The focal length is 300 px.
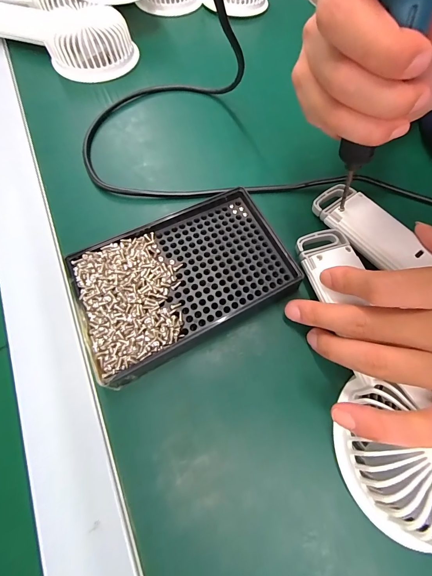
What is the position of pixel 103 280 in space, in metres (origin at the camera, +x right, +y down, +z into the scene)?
(-0.071, -0.008, 0.205)

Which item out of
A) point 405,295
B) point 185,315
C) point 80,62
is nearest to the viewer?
point 405,295

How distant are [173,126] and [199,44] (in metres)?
0.144

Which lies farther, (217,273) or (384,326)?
(217,273)

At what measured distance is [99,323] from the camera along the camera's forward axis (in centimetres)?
19.7

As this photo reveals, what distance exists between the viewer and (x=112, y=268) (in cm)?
20.9

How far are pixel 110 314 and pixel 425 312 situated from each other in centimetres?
17.8

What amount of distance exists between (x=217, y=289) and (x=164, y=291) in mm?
36

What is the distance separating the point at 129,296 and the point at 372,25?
0.623 ft

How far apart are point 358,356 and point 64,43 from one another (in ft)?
1.246

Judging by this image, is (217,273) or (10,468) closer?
(217,273)

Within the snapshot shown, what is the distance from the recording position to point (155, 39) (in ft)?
1.095

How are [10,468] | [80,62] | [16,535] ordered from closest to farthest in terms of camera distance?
[80,62] < [16,535] < [10,468]

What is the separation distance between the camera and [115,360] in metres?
0.192

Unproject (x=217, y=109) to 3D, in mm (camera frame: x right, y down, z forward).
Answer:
(1, -189, 292)

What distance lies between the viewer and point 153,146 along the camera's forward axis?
0.274 meters

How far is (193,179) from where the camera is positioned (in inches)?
10.09

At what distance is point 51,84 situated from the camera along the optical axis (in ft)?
1.000

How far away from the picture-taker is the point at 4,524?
0.604 meters

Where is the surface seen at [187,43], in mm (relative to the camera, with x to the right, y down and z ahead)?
(-36, -302, 332)

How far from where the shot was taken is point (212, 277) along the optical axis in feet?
0.704

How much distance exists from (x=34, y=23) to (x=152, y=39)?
12.1 cm
